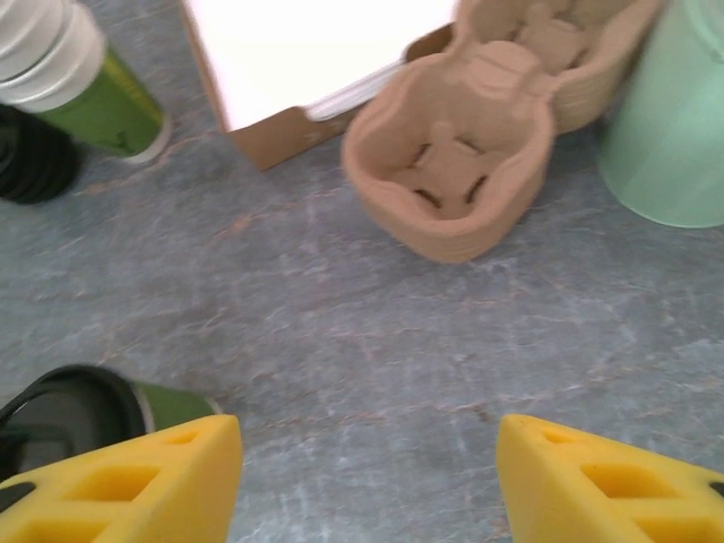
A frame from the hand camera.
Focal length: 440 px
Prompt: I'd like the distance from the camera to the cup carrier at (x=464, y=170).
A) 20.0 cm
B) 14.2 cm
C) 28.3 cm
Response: C)

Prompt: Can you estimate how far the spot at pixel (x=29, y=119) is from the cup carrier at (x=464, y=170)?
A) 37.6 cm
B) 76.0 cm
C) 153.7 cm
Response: A)

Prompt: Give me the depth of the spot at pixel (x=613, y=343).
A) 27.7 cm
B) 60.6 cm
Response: A)

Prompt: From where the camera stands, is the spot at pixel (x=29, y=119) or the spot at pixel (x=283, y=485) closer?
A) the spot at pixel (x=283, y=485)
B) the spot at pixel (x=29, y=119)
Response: A)

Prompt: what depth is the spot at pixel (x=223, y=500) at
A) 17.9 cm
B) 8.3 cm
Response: B)

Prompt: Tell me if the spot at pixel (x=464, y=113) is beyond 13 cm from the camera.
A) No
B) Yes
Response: B)

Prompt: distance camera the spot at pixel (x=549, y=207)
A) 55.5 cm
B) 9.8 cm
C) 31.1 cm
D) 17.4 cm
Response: C)

